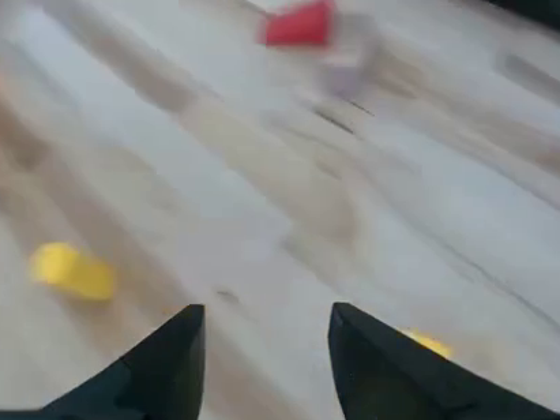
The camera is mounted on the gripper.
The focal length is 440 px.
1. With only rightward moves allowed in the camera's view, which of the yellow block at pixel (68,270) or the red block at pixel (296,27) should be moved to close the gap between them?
the yellow block
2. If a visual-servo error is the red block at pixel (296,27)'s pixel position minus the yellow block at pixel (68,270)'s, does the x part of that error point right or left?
right
